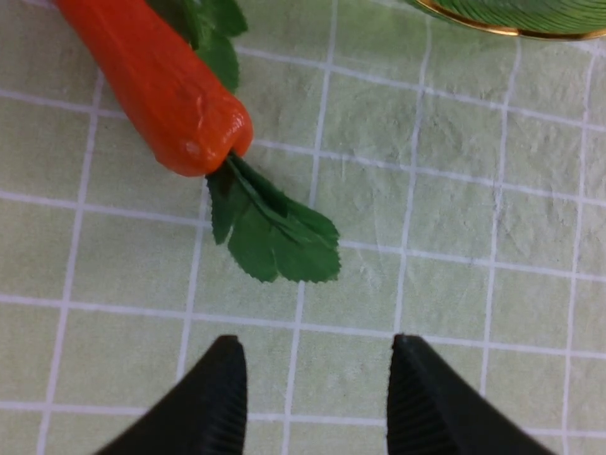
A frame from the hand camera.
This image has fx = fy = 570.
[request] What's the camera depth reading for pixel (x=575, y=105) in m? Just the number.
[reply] 0.301
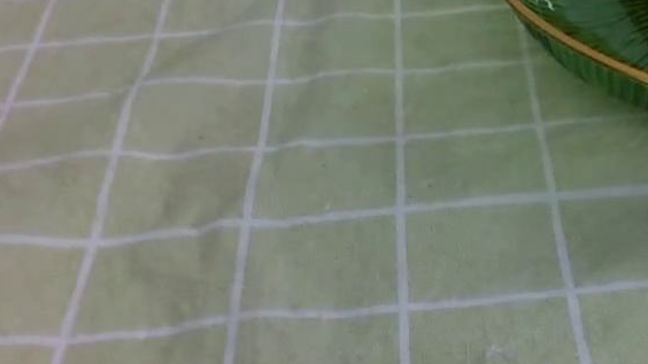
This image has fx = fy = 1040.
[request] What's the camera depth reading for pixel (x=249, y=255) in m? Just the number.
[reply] 0.317
